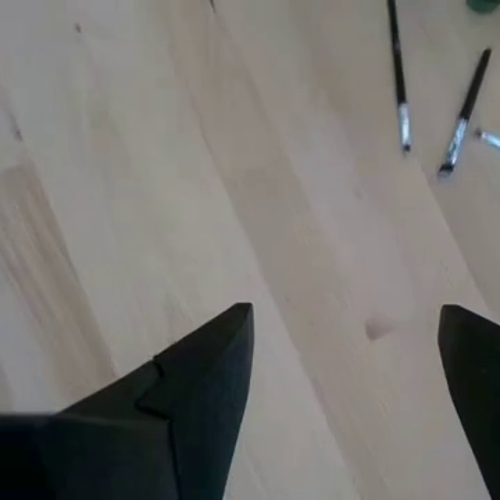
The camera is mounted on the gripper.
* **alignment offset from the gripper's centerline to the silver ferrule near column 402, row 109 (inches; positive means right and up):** [2.3, 1.4]
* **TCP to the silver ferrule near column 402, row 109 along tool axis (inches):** 10.0
